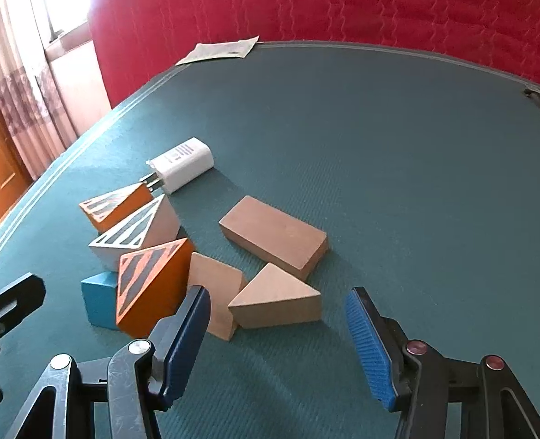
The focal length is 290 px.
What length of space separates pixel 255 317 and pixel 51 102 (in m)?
2.006

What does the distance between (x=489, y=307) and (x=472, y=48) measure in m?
0.496

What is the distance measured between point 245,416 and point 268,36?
0.600m

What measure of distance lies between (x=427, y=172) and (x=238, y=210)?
0.141m

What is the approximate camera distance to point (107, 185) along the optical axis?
0.234 meters

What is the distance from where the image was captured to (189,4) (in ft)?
1.589

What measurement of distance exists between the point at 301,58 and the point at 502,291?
40.5cm

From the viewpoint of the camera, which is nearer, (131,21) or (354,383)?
(354,383)

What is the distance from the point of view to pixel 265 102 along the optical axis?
0.293m

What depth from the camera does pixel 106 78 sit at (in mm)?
721

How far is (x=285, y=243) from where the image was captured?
148 millimetres

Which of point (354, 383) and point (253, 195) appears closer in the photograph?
point (354, 383)

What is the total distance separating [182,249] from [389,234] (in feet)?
0.381

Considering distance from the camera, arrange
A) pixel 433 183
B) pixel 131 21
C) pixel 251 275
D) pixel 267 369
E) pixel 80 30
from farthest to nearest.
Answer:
pixel 80 30
pixel 131 21
pixel 433 183
pixel 251 275
pixel 267 369

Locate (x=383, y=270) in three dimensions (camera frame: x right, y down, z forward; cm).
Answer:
(6.0, 2.7, 14.3)

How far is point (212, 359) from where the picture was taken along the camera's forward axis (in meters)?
0.124

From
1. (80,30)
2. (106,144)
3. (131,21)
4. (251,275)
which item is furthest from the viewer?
(80,30)

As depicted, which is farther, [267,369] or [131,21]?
[131,21]

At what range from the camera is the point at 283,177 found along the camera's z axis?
20.5cm

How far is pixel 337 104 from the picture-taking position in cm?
27.2

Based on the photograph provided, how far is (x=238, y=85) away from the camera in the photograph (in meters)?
0.338

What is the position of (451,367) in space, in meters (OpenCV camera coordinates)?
(0.055, 0.046, 0.066)

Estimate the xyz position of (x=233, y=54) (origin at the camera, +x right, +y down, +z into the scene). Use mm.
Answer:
(-64, -287, 437)
